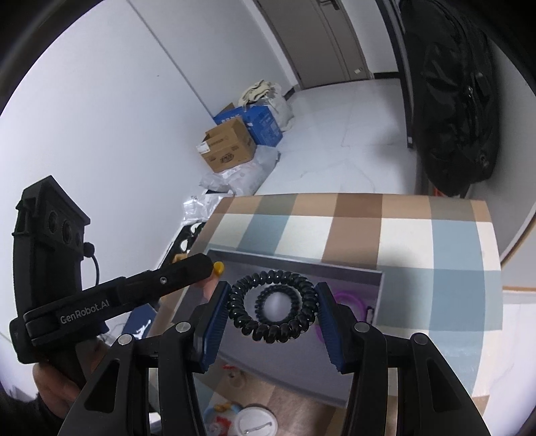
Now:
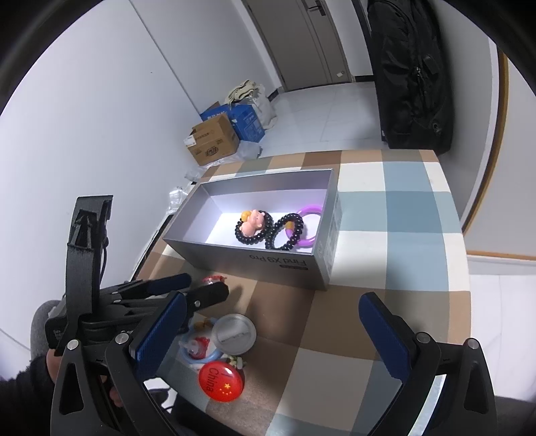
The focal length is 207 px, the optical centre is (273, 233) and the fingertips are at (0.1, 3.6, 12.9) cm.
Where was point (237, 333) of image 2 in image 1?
[259, 425]
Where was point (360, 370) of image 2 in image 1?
out of view
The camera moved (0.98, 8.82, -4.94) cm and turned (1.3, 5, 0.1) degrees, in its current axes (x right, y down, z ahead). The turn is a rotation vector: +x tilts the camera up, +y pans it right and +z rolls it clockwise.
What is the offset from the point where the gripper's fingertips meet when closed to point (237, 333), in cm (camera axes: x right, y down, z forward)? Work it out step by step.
Match in image 1: (259, 425)
Lens distortion: too large to triangulate
Depth by eye ≈ 17.3 cm
Right of the camera ≈ -3.3 cm
Down from the camera ≈ 9.2 cm
Offset = (right, down, depth) - fingertips = (-3.3, 9.2, 17.3) - (0.1, 3.6, 12.9) = (-3.4, 5.6, 4.4) cm
If I closed now, would that point be between the fingertips? no
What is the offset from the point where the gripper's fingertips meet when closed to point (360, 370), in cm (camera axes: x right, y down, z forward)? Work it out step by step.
Match in image 1: out of view, so can't triangulate
Depth by eye ≈ 12.2 cm
Right of the camera ≈ 6.7 cm
Down from the camera ≈ 10.5 cm
Offset = (right, down, depth) - fingertips = (6.7, 10.5, 12.2) - (0.1, 3.6, 12.9) = (6.6, 6.9, -0.7) cm
If I closed now, would that point be between the fingertips? no
